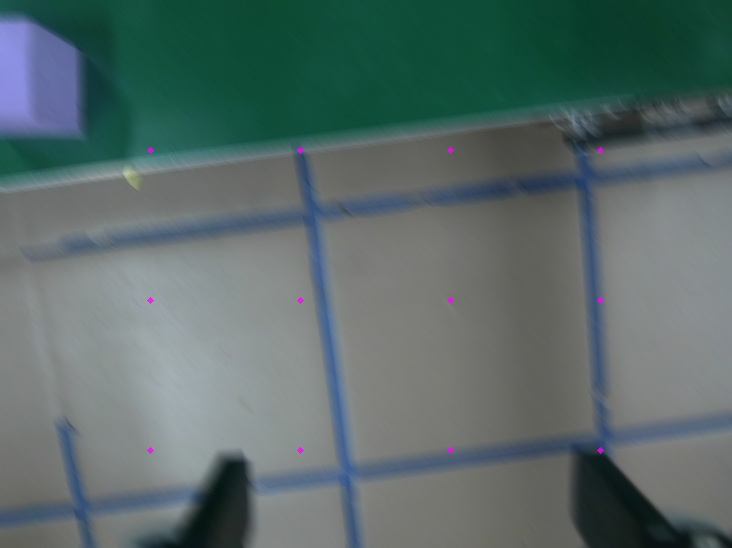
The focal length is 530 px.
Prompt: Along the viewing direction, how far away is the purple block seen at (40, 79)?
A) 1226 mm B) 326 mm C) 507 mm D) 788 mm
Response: B) 326 mm

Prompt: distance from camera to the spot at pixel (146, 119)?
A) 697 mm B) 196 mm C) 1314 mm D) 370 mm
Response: D) 370 mm

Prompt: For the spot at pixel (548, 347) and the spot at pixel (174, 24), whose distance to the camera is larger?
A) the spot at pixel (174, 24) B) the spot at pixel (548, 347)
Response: B) the spot at pixel (548, 347)

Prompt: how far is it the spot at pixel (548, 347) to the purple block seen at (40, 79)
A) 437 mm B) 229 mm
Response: A) 437 mm

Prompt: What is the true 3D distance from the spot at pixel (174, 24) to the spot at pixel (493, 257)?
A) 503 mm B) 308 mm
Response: B) 308 mm

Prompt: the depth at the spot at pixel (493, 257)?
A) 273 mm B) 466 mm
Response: B) 466 mm

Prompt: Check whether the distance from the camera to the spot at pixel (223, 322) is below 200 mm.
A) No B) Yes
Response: A) No

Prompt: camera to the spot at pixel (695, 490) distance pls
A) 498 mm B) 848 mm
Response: A) 498 mm

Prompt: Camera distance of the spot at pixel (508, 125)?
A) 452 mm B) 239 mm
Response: A) 452 mm

